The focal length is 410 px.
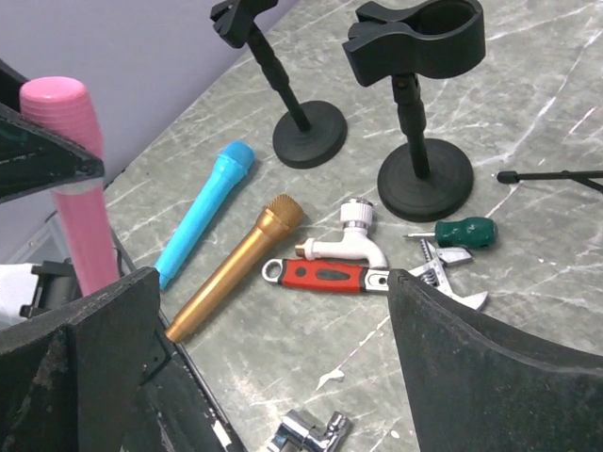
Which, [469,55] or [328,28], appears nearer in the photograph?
[469,55]

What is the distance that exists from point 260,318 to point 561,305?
1.046 feet

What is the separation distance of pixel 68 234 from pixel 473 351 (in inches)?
11.98

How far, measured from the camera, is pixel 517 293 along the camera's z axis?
1.362 ft

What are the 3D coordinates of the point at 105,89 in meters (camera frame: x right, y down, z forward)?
(-0.322, -0.223, 0.654)

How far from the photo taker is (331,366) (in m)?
0.448

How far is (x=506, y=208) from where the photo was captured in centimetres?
45.4

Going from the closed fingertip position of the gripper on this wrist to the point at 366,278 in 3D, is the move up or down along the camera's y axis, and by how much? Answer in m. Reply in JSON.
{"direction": "down", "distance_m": 0.041}

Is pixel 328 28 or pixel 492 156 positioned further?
pixel 328 28

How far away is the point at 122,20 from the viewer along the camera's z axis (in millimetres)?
609

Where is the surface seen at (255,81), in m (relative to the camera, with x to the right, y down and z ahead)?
(-0.078, -0.244, 0.686)

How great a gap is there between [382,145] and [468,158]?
10.8 centimetres

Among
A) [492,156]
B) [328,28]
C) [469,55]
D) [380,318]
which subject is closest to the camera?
[469,55]

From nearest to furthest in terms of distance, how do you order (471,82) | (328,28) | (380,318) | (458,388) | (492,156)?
(458,388)
(380,318)
(492,156)
(471,82)
(328,28)

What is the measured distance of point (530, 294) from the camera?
41.1cm

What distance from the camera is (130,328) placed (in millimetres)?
121

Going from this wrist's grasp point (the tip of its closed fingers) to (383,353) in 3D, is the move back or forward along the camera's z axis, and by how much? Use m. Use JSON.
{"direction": "forward", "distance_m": 0.286}

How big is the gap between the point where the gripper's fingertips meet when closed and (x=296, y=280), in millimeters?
343

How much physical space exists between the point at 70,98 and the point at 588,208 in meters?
0.474

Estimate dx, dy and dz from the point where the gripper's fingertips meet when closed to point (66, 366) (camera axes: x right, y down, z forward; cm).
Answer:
(-4.1, 1.3, -6.1)

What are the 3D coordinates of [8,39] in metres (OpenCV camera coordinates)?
(-0.399, -0.254, 0.534)

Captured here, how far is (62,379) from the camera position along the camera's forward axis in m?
0.086

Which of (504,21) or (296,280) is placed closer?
(296,280)

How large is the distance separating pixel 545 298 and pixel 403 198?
17.6 cm

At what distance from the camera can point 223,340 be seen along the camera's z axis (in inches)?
19.94

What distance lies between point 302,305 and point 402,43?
0.306m

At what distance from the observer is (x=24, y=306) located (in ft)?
1.381
